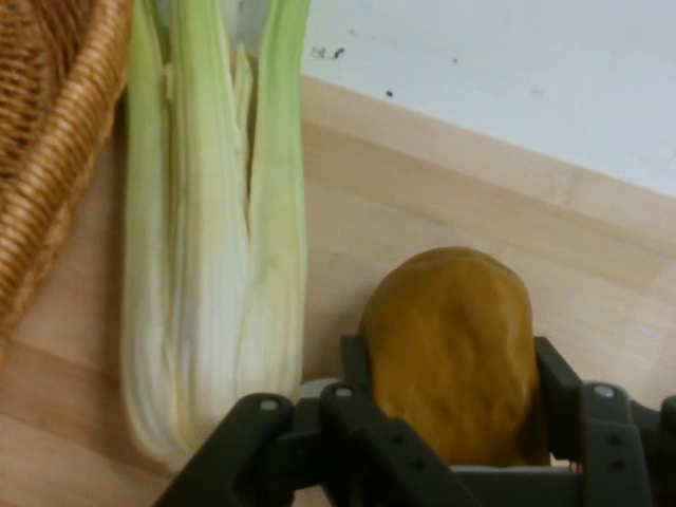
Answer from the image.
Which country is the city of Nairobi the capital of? Kenya
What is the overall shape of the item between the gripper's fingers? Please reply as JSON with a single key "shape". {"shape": "rounded"}
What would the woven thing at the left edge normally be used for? It is a basket, normally used for holding or carrying things.
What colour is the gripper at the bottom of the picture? Black
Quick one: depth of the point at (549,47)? About 28.5 centimetres.
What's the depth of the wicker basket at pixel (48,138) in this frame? About 16.8 centimetres.
